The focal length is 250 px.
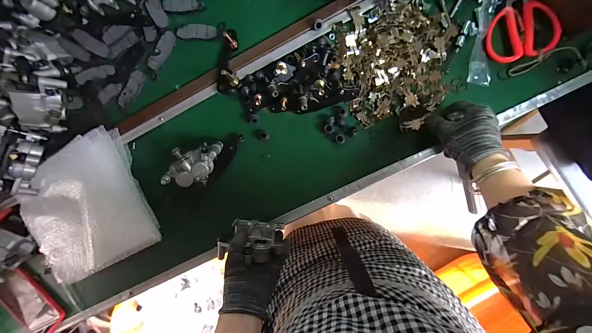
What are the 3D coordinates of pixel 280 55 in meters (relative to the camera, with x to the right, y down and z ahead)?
(-0.027, -0.193, 0.433)

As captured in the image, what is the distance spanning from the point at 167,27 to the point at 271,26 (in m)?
0.188

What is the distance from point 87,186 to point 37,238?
0.530 ft

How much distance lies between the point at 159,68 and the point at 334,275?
18.64 inches

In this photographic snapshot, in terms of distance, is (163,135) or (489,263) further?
(163,135)

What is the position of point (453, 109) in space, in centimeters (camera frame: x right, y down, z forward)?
(24.0, -8.7, 38.1)

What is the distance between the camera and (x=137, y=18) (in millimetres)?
444

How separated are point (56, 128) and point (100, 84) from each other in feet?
0.368

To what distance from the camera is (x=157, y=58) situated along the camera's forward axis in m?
0.454

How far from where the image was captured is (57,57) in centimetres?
44.4

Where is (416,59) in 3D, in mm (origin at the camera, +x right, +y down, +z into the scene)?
(201, -178, 416)

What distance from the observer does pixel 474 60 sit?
16.12 inches

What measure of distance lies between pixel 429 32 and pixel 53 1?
0.602 meters

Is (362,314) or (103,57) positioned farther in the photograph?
(103,57)

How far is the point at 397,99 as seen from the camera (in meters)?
0.425

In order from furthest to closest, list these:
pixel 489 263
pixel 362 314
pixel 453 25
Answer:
pixel 453 25
pixel 489 263
pixel 362 314

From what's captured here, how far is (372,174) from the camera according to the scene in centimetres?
44.0

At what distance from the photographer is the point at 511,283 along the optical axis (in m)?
0.285

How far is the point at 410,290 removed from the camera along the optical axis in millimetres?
332

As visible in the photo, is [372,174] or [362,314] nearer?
[362,314]

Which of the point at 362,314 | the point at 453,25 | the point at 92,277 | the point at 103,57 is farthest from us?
the point at 92,277

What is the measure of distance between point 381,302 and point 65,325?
636 mm

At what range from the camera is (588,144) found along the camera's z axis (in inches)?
21.12
